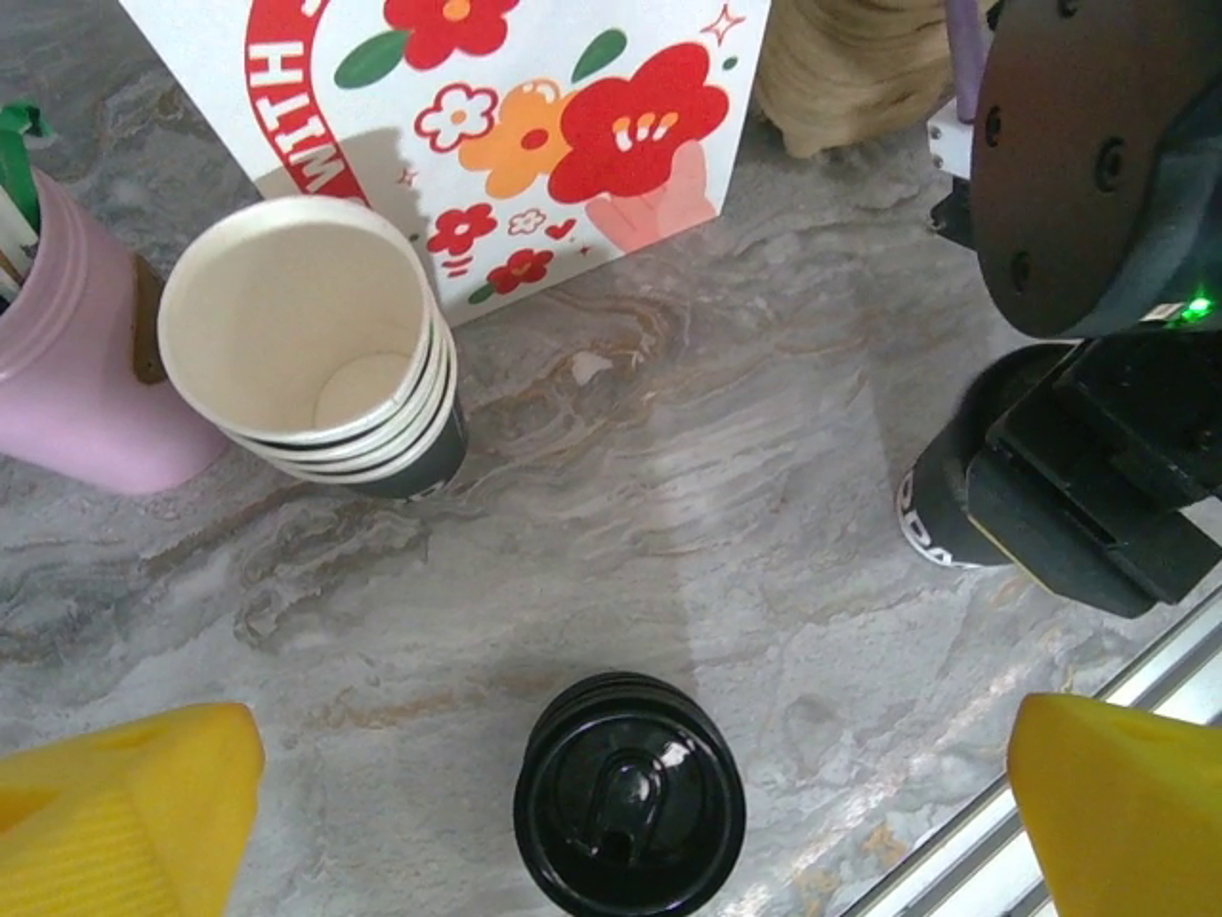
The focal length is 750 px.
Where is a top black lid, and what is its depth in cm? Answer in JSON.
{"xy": [631, 807], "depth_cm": 30.3}
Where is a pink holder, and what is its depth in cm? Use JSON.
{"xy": [79, 415], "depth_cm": 30.0}
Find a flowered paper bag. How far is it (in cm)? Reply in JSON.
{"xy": [537, 138], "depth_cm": 31.3}
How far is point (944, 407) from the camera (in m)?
0.412
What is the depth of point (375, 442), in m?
0.261
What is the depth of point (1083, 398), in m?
0.184
